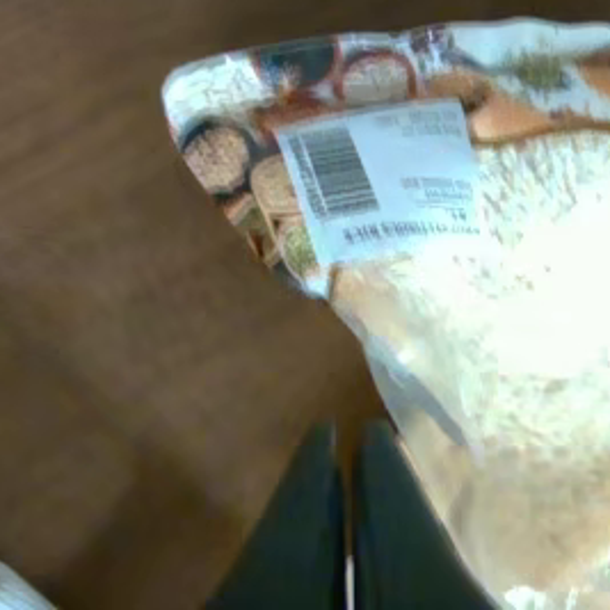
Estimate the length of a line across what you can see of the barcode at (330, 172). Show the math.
True size ≈ 1.4 cm
Opposite edges: (304, 182), (363, 162)
Apparent size = √((363 - 304)² + (182 - 162)²) = 62 px
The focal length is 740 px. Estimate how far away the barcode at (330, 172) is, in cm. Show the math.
Distance = focal length × true size / apparent size = 740 × 1.4 / 62 = 16.7 cm
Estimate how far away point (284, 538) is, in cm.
6.6
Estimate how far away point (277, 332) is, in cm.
19.8
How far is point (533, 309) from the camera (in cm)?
17.7
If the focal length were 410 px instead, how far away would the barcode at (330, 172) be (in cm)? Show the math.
Distance = focal length × true size / apparent size = 410 × 1.4 / 62 = 9.3 cm
